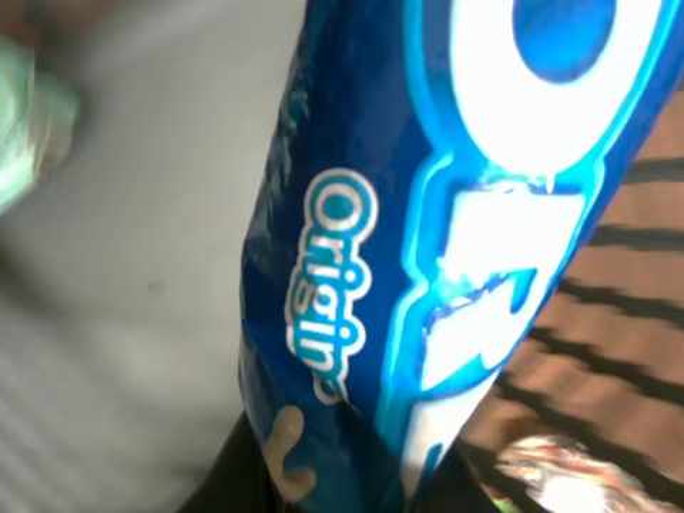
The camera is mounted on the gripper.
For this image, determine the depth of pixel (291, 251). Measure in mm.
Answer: 67 millimetres
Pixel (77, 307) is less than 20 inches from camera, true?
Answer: yep
